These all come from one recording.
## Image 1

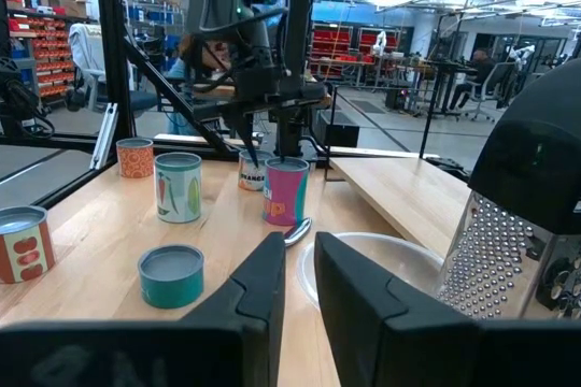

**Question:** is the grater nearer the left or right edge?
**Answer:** right

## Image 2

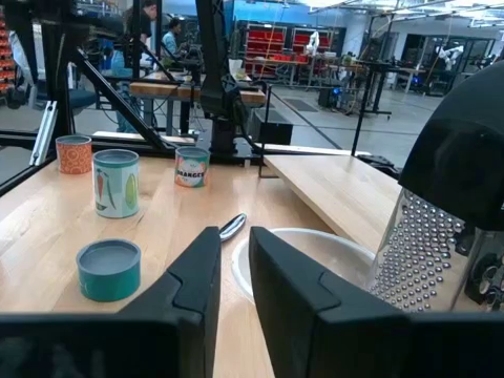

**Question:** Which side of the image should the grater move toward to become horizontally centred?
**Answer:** left

